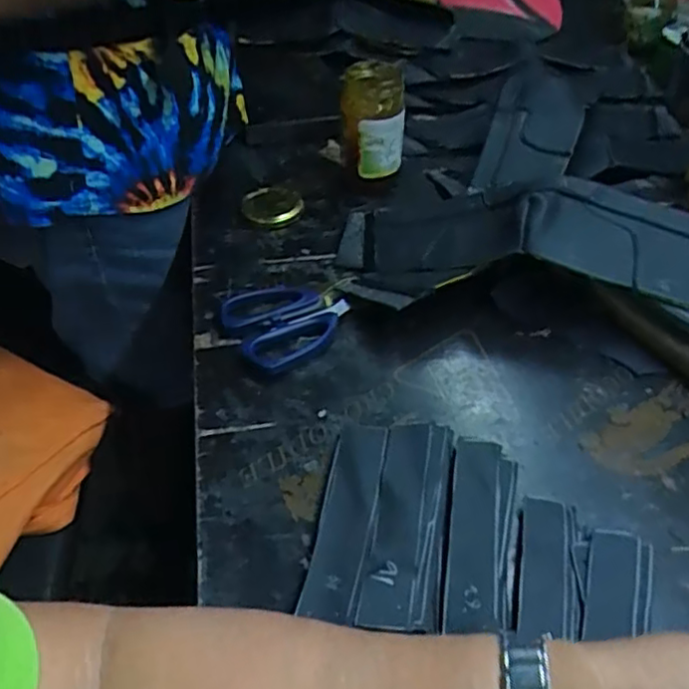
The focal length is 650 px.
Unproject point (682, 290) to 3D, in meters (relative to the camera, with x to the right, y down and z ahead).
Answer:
(0.230, -0.037, 0.443)

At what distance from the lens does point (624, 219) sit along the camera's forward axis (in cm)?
46.2

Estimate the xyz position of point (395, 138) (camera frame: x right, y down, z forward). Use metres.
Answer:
(0.046, -0.184, 0.584)

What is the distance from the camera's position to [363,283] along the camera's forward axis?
1.704 feet

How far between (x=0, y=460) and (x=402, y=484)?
0.41 m

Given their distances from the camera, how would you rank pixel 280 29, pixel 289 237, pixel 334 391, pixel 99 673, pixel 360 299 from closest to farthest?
1. pixel 99 673
2. pixel 334 391
3. pixel 360 299
4. pixel 289 237
5. pixel 280 29

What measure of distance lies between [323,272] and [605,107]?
0.41 metres

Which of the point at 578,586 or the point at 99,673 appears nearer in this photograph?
the point at 99,673

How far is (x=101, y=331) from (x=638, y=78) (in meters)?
0.69

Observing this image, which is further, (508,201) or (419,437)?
(508,201)

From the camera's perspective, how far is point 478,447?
406 mm

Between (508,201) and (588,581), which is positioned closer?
(588,581)

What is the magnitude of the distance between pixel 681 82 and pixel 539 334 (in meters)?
0.41

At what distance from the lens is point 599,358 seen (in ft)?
1.55

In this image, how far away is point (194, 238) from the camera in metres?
0.57

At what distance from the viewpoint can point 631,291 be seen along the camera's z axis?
0.44 m

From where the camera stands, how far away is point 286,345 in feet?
1.56

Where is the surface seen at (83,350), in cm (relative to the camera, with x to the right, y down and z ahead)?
(-29.6, 0.7, 73.7)

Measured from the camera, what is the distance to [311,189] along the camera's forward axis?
63.6 cm

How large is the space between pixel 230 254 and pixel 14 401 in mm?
270

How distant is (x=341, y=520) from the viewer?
1.214 ft

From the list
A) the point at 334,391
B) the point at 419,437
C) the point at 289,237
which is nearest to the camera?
the point at 419,437

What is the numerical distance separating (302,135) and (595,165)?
297 millimetres
